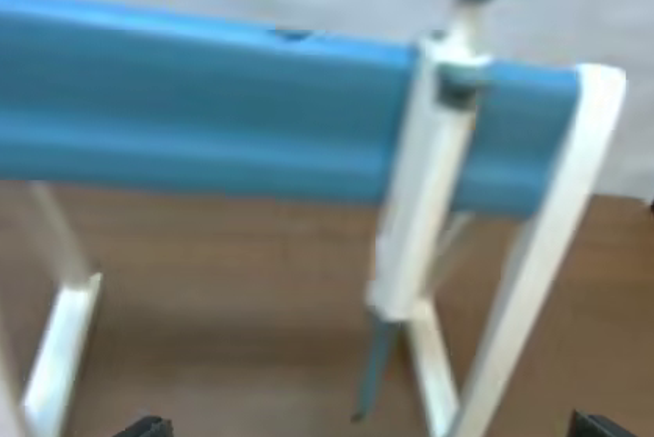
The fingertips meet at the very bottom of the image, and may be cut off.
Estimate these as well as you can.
How far is the stand at <190, 105> displaced sideways from the gripper fingers? left by 3.0 inches
Which way should I jog the tool to line it up with the pipette at <415, 215>, left or right? right
Along the approach axis, how far is the stand at <190, 105> ahead of the jaws? 5.5 inches
